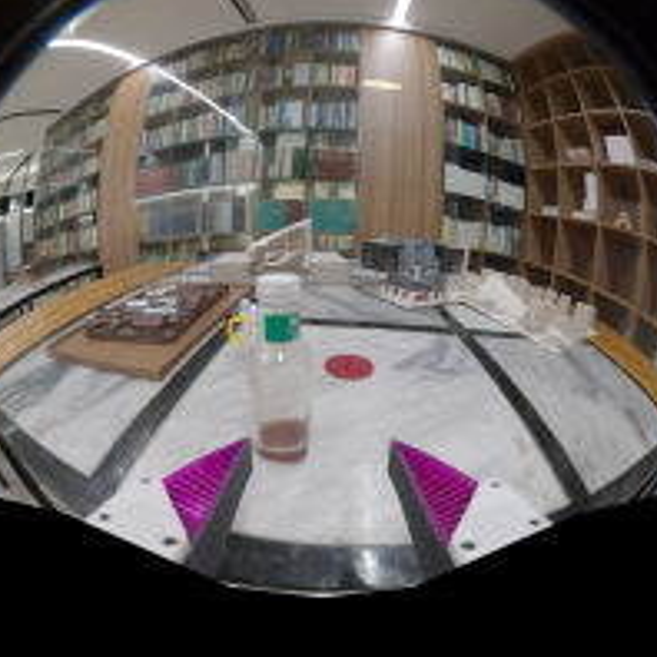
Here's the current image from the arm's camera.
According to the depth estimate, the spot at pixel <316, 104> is 1.98m from the camera.
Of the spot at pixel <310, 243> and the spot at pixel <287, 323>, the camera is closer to the spot at pixel <287, 323>.
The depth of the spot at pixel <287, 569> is 0.18m.
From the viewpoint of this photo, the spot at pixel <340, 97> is 2.11m away.
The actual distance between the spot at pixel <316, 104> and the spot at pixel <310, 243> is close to 1.87m.
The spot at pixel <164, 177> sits 2.26m from the camera.
